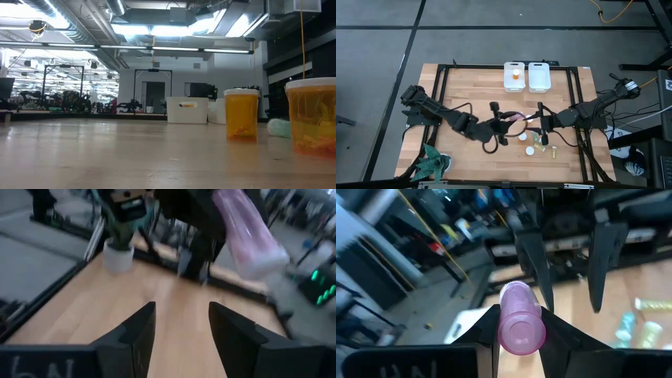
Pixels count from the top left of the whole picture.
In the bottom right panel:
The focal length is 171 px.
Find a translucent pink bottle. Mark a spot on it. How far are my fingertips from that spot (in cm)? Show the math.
Where the fingertips would meet: pixel (521, 314), depth ≈ 11.0 cm
Translucent pink bottle: pixel (519, 320), depth ≈ 7.9 cm
Forward = object depth - fingertip depth = 7.9 - 11.0 = -3.1 cm
Right of the fingertips ≈ -0.4 cm
Down from the fingertips ≈ -0.3 cm
Total distance = √(forward² + right² + down²) = √((-3.1)² + (-0.4)² + (-0.3)²) = 3.1 cm
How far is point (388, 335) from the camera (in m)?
3.183
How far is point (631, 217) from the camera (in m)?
0.157
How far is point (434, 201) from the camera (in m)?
3.046
